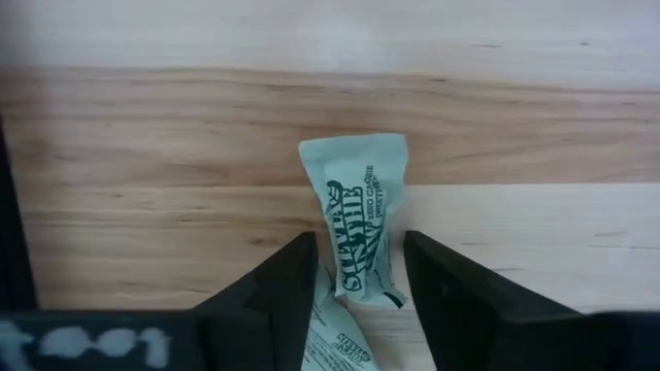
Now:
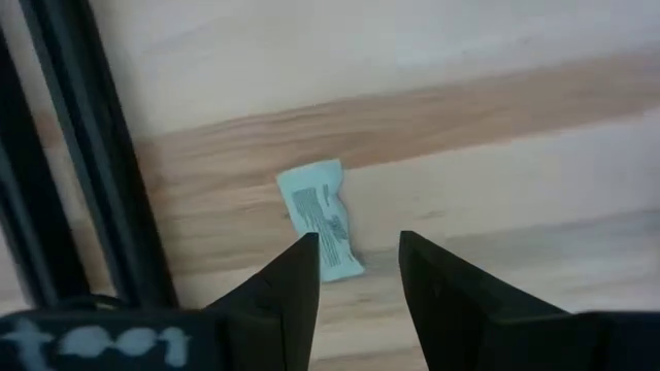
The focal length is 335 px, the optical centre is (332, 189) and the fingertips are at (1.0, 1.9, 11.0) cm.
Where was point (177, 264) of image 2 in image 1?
[56, 293]
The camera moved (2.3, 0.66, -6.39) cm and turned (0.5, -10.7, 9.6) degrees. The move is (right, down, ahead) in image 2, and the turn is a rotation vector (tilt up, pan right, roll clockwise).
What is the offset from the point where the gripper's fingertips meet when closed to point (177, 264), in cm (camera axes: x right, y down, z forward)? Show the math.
Match in image 1: (56, 293)
Lens distortion: small
With the camera's turn undone = (56, 293) rotated by (-0.5, 10.7, -9.6) degrees = (165, 319)
Disparity in y = 319 - 264 = 55 px
Pixels from centre = 319 - 189 = 130 px
Depth = (focal length × move down - pixels from centre × move ahead) / disparity = (335 × 0.66 - 130 × (-6.39)) / 55 = (221.1 - (-830.7)) / 55 = 1051.8 / 55 = 19.1 cm
Right of the camera = (x - centre x) × depth / focal length = (177 - 332) × 19.1 / 335 = -8.8 cm
Down from the camera = (y - centre y) × depth / focal length = (264 - 189) × 19.1 / 335 = 4.3 cm
From the fingertips = (right, down, depth) - fingertips = (-8.8, 4.3, 19.1) - (1.0, 1.9, 11.0) = (-9.8, 2.4, 8.1) cm
Is that point where the fingertips would close? no
